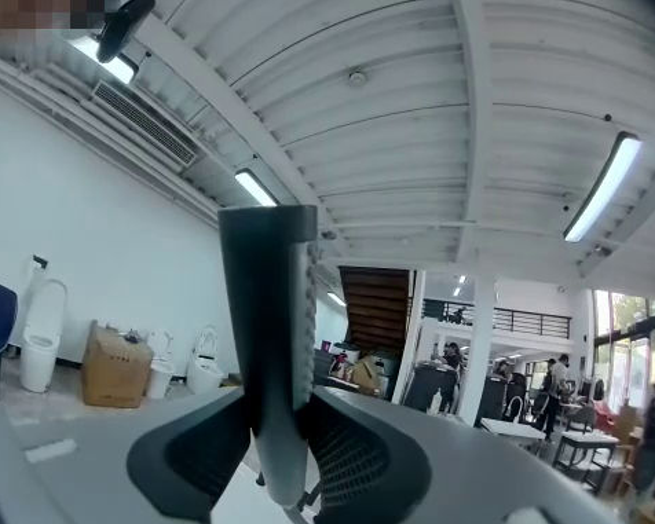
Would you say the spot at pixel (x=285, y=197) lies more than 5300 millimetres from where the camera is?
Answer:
no
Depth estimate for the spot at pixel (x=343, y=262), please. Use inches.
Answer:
That's 141.6 inches.
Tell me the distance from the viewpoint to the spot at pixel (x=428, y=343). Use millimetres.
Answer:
I'd say 3634 millimetres.
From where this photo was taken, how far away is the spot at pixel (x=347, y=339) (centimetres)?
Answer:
It's 501.8 centimetres away.
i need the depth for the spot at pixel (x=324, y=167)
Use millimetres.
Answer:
It's 2080 millimetres away.
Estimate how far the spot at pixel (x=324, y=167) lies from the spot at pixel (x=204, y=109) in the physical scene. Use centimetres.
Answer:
About 127.8 centimetres apart.
